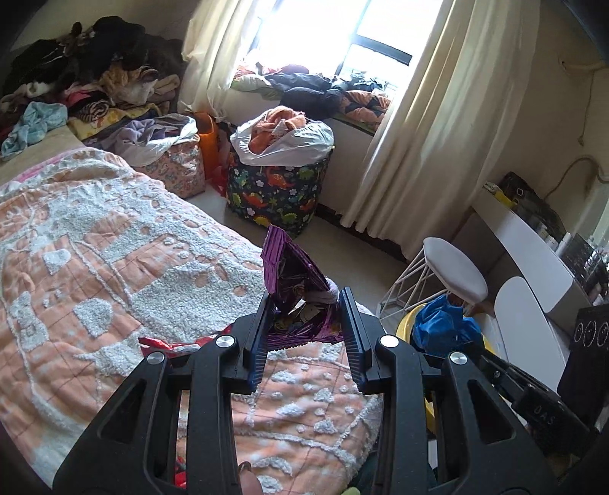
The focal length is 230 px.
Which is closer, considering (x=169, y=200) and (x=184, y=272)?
(x=184, y=272)

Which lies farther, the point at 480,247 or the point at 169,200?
the point at 480,247

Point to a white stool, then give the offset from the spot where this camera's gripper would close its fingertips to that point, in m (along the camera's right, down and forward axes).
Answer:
[452,274], offset (0.521, 0.078, 0.567)

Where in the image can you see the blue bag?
(441,324)

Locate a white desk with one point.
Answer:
(533, 243)

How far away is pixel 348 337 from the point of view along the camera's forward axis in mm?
90

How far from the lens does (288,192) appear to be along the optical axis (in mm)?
1085

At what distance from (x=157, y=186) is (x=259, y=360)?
450 millimetres

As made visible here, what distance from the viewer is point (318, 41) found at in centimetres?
153.2

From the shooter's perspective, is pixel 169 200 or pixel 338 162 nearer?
pixel 169 200

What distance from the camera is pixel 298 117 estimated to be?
3.331 ft

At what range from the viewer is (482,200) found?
1027mm

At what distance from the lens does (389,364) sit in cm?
6.9

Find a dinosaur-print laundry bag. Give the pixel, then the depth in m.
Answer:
(277, 187), 1.068 m

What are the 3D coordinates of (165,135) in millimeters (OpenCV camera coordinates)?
(-723, -554, 970)

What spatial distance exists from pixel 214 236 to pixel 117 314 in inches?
7.60

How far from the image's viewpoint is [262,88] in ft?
4.266

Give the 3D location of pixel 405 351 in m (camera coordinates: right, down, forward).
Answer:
(0.035, 0.038, 0.070)

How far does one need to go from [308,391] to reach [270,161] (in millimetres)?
938

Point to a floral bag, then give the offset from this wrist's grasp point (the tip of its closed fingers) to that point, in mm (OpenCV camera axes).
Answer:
[178, 167], offset (-673, -435, 954)

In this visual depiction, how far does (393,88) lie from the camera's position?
1.595 metres

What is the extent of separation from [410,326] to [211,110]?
5.351 feet

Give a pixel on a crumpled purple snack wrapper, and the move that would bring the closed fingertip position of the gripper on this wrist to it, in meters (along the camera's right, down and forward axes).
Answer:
[295,277], offset (-0.004, -0.017, -0.010)
